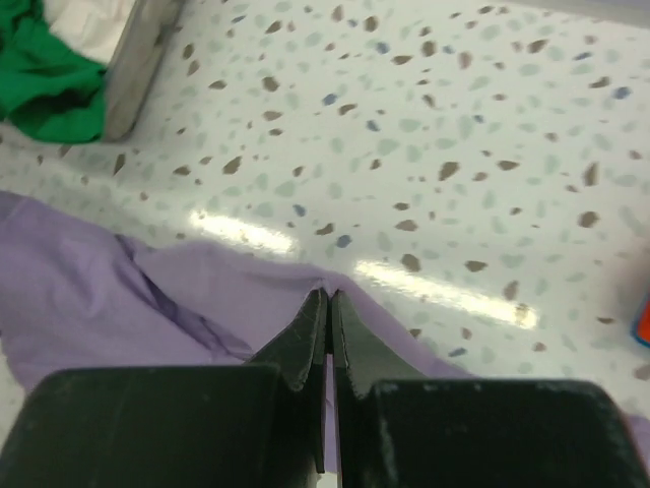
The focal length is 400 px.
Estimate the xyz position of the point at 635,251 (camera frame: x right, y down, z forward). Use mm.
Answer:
(284, 1, 371)

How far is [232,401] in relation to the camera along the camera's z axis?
0.03 metres

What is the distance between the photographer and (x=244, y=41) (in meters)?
0.46

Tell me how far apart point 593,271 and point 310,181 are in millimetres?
289

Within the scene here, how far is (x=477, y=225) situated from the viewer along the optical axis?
0.39 meters

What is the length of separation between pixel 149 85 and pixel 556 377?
52.9 centimetres

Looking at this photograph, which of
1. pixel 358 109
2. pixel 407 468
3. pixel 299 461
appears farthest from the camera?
pixel 358 109

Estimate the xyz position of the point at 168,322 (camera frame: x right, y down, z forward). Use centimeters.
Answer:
(-16.4, 7.2, 39.6)

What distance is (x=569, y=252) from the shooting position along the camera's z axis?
0.38 m

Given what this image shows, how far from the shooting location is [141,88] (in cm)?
44.1

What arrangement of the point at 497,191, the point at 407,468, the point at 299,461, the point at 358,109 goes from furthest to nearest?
the point at 358,109 → the point at 497,191 → the point at 299,461 → the point at 407,468

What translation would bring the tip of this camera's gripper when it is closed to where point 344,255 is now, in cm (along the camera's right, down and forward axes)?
(1.3, -1.2, 25.6)

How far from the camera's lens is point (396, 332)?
387 mm

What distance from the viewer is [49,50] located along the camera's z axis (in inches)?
16.81

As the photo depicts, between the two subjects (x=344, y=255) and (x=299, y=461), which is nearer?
(x=299, y=461)

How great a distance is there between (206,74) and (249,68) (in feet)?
0.17

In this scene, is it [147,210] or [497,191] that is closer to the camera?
[497,191]

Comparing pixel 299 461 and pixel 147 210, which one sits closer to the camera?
pixel 299 461

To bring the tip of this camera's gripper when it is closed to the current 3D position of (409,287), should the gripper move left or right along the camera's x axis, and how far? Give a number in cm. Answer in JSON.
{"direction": "right", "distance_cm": 7.7}

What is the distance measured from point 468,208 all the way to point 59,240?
1.423 ft

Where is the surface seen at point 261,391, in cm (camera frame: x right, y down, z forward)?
(-0.6, 1.3, 3.6)

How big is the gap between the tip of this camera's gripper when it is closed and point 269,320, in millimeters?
251

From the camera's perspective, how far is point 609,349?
0.36 meters

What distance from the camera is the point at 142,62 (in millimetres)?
423

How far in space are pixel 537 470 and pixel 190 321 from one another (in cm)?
40.9

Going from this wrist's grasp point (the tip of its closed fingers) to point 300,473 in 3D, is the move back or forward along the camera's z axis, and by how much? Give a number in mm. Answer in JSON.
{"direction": "back", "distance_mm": 85}

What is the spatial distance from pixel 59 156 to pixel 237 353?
0.32 meters
